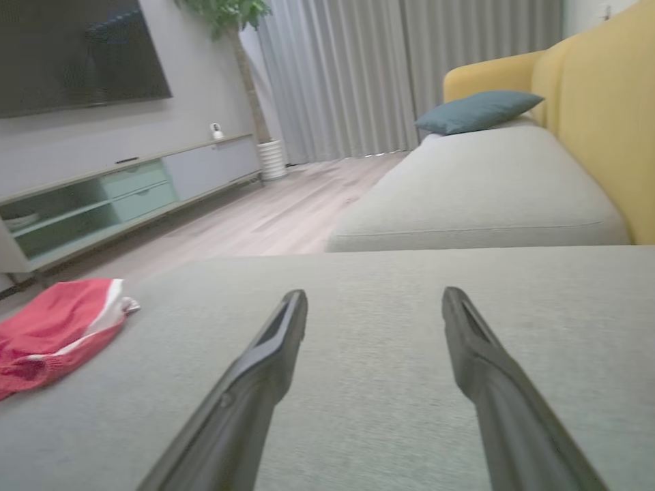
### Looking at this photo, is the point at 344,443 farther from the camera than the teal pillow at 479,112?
no

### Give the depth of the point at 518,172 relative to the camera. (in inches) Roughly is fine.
28

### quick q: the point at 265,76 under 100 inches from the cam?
no

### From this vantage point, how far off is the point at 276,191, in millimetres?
3043

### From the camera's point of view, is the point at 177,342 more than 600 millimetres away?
no

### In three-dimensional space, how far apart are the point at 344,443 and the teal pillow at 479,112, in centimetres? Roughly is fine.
164

